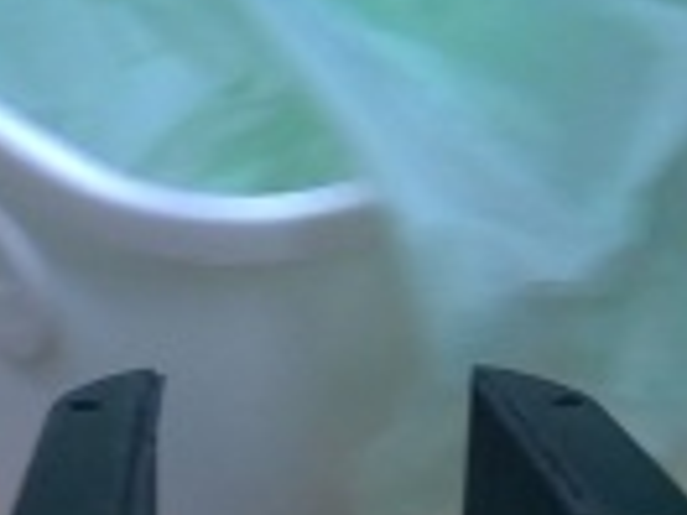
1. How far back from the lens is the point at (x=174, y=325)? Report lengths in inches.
6.7 in
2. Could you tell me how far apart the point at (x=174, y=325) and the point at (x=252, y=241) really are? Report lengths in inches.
0.9 in
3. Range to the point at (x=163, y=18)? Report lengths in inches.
7.2 in
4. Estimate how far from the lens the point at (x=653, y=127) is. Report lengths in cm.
17.4 cm
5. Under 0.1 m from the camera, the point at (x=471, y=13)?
No
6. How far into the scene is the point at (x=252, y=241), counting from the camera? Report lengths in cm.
15.6 cm
